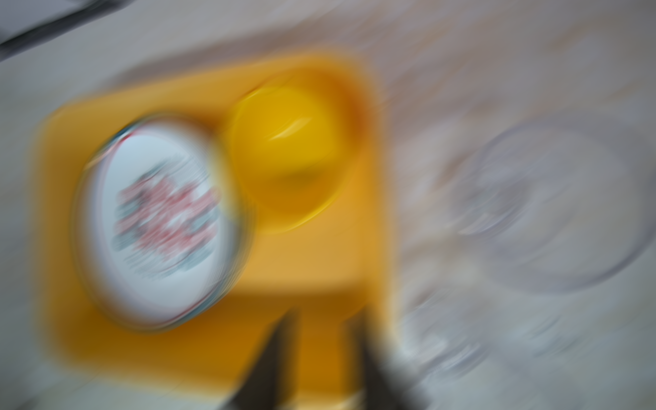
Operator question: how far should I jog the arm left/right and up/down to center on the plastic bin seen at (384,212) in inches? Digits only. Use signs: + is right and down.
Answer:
(1.8, -0.3)
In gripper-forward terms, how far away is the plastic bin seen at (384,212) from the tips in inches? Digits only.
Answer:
2.8
